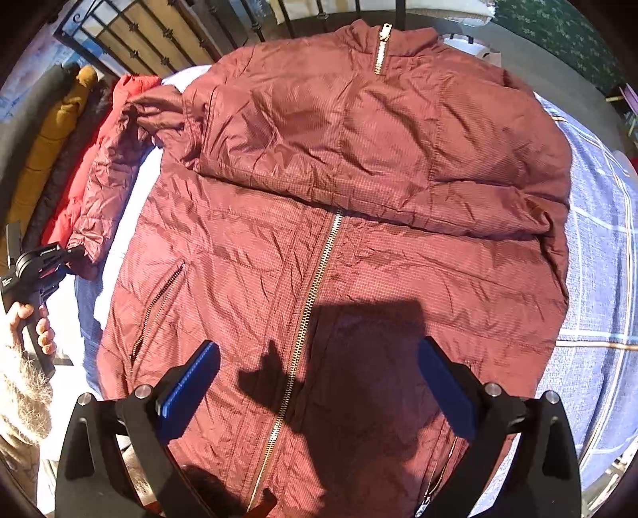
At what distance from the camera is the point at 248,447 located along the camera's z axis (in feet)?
0.552

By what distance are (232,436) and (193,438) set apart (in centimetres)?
4.6

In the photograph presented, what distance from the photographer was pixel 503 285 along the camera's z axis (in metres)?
0.162

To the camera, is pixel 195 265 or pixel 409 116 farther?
pixel 195 265

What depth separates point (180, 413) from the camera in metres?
0.067

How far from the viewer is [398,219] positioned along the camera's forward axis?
0.188 m

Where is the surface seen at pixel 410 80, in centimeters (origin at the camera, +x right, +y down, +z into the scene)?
(7.8, -16.0, 15.1)

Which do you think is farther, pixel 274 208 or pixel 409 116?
pixel 274 208

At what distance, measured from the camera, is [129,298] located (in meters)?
0.217

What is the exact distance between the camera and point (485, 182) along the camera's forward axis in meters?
0.161

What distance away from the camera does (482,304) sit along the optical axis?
16.4 centimetres

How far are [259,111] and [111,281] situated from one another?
282 mm

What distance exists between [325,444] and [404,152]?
24.3 cm

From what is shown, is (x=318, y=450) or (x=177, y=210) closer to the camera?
(x=318, y=450)

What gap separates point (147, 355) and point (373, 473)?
0.792ft

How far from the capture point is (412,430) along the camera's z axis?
0.152m

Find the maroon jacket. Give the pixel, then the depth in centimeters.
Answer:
[339,222], 21.0 centimeters

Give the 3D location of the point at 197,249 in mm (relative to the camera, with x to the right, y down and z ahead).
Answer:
(-121, -21, 224)
